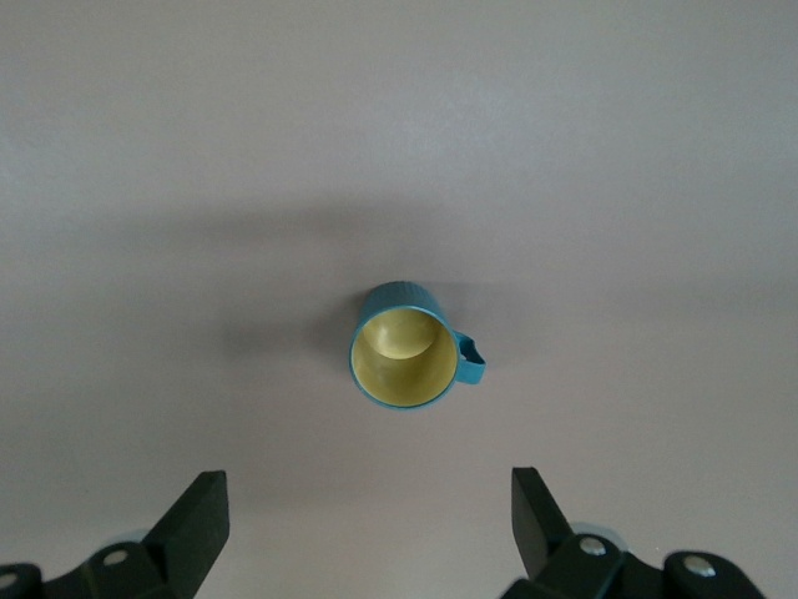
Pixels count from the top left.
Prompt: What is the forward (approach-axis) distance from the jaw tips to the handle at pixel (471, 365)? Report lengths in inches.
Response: About 8.2 in.

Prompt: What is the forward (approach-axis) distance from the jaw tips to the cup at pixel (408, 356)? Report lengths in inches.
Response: About 11.3 in.

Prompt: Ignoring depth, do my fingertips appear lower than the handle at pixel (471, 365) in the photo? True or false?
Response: True.

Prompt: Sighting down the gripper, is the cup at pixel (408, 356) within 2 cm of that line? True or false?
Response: False.

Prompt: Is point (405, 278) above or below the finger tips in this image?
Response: Above.

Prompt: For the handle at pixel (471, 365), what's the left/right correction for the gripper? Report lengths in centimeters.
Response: 6.7 cm right.

